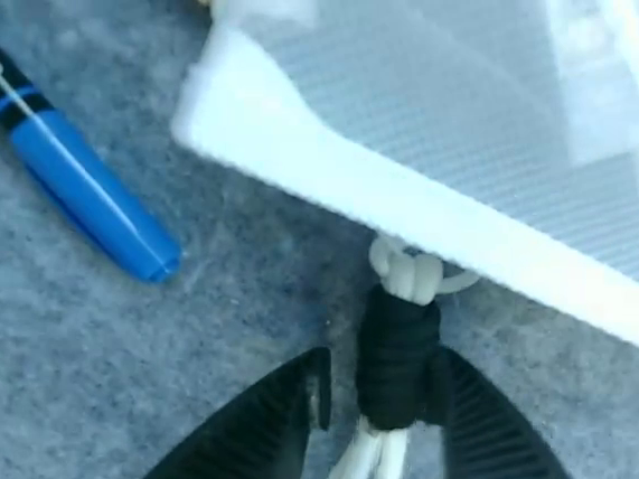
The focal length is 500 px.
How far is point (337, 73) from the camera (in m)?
0.104
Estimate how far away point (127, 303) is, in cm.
12.0
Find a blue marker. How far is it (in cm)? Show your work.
Pixel: (56, 153)
Opposite edges: (47, 192), (93, 151)
Span in pixels = sqrt((93 - 47)^2 + (192 - 151)^2) = 62 px
Physical span: about 1.3 cm
Distance = focal length * physical span / span in pixels = 500 * 1.3 / 62 = 10.5 cm
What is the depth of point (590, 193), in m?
0.111
